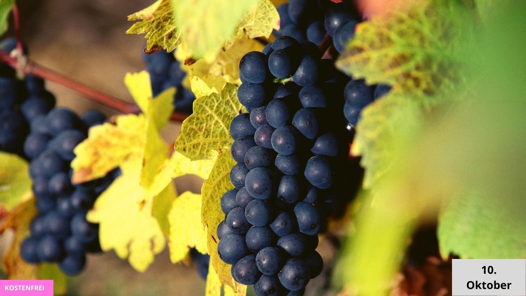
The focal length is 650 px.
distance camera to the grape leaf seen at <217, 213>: 34 cm
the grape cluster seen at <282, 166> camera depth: 30 cm
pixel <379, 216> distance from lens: 30 cm
